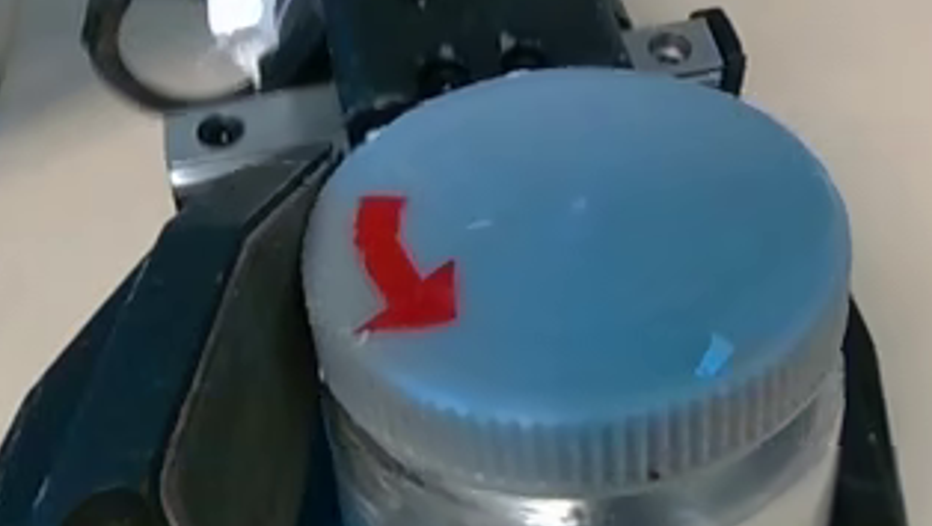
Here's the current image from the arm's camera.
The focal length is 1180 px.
the grey cap at (577, 274) width estimate ... 1.9 inches.
the grey cap at (577, 274) z-depth ... 4.1 inches.
